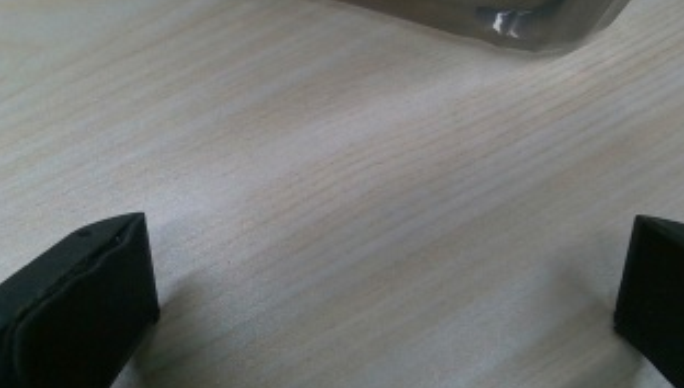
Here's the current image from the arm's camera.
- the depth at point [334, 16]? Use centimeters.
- 14.0 cm
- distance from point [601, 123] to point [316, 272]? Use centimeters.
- 8.3 cm
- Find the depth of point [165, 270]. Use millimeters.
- 107 mm
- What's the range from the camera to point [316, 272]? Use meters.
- 0.107 m
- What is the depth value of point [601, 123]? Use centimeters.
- 12.4 cm
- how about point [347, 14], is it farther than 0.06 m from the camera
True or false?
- true
